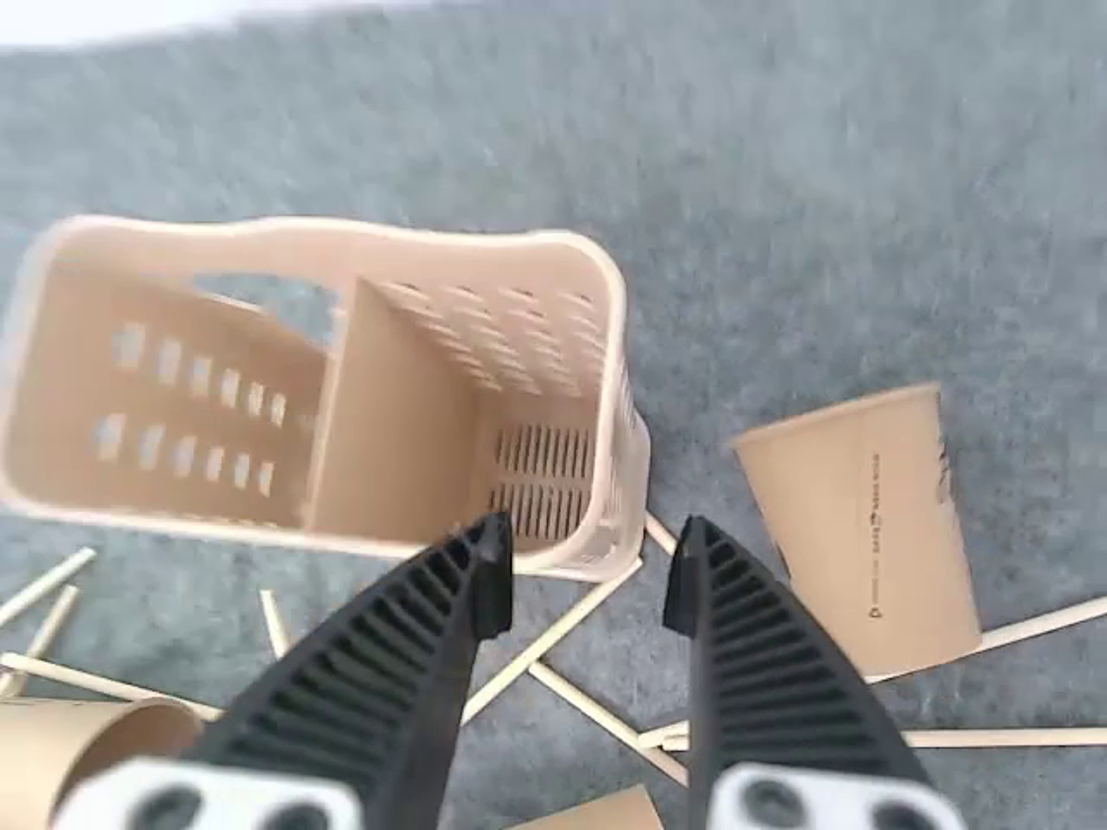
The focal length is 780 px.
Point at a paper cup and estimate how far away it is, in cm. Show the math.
Position in the image: (848, 476)
Edge pixels: (833, 407), (900, 672)
Span in pixels = √((900 − 833)² + (672 − 407)²) = 273 px
Real span ≈ 8.7 cm
Depth = focal length × real span ÷ span in pixels = 780 × 8.7 ÷ 273 = 24.9 cm
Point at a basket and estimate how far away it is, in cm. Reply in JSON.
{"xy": [166, 410], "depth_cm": 24.6}
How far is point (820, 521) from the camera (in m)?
0.254
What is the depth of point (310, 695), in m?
0.089
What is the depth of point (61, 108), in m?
0.414
